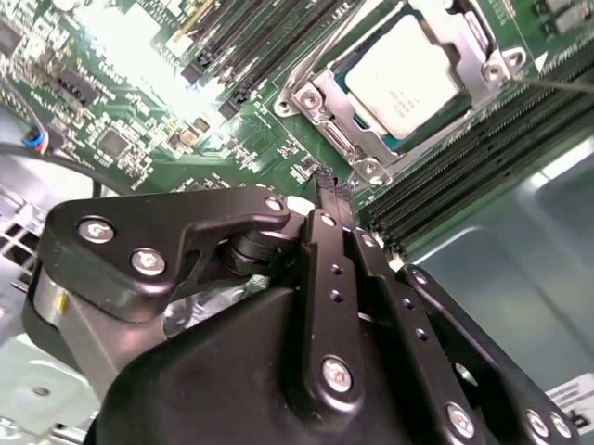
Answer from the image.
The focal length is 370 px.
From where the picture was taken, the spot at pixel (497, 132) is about 18.6 cm away.
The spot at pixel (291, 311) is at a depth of 8.2 cm.
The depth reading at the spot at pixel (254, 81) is 16.5 cm.
